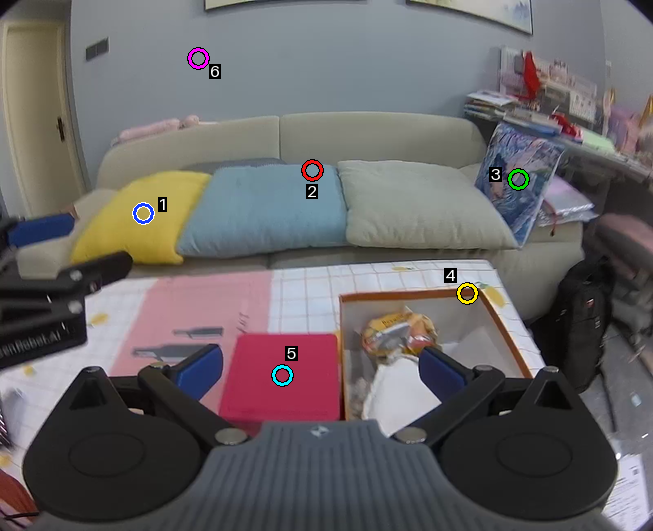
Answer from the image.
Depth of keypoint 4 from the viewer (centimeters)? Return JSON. {"estimate_cm": 41.3}
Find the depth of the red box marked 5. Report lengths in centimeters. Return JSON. {"estimate_cm": 29.9}
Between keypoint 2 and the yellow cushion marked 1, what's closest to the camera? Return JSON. {"estimate": "yellow cushion marked 1"}
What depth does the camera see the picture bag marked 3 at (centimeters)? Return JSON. {"estimate_cm": 72.4}
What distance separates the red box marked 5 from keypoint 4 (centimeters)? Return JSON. {"estimate_cm": 28.7}
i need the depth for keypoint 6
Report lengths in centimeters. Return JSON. {"estimate_cm": 112.2}
